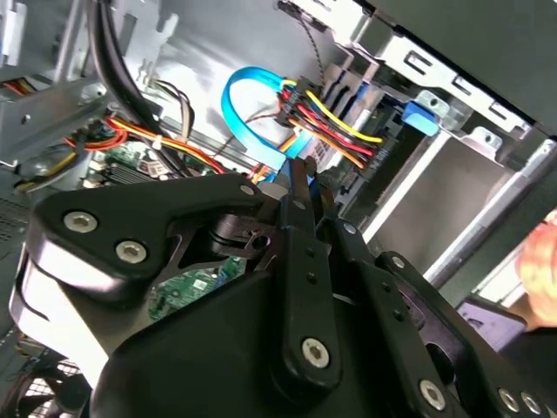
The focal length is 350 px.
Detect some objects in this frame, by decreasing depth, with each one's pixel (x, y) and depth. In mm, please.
1. green circuit board: [178, 292]; 385 mm
2. green circuit board: [129, 153]; 308 mm
3. black cable: [169, 88]; 261 mm
4. black cable: [110, 68]; 178 mm
5. blue plastic latch: [414, 115]; 156 mm

